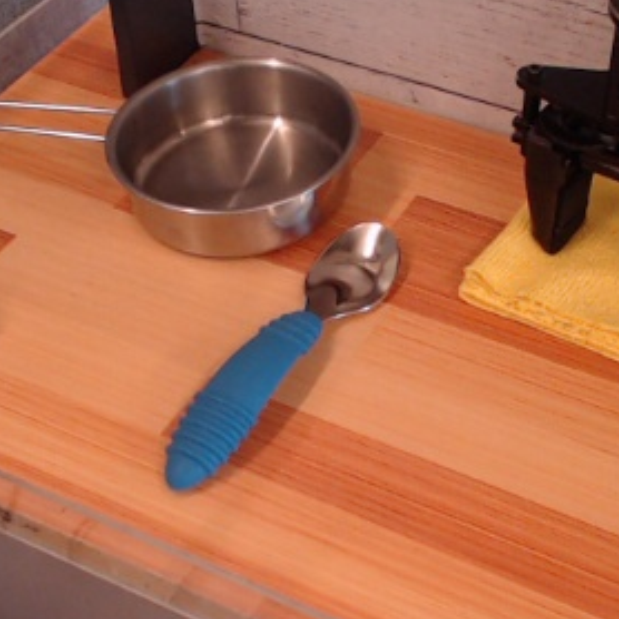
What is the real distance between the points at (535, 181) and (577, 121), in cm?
2.6
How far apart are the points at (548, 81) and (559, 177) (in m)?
0.034
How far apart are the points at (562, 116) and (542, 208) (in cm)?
3.6
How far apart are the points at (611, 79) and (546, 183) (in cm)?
5.4
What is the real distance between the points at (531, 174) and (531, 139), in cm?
1.4
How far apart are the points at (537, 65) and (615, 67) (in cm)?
4.5
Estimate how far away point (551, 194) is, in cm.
48.8
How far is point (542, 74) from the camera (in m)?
0.475
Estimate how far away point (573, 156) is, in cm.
48.3
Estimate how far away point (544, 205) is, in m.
0.494
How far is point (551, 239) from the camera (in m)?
0.505
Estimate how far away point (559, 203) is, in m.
0.491
